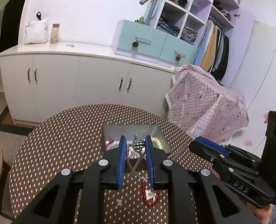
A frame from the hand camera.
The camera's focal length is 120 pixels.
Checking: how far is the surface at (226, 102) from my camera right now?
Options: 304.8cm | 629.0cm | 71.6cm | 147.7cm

71.6cm

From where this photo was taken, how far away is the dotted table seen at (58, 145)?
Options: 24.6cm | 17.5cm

24.6cm

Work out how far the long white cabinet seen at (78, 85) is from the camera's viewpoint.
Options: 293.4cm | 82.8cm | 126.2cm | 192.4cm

82.8cm

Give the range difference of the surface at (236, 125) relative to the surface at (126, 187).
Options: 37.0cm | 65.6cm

65.6cm

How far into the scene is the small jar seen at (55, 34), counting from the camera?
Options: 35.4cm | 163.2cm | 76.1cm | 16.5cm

76.1cm

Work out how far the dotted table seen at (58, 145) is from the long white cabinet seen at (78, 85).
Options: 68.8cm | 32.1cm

68.8cm

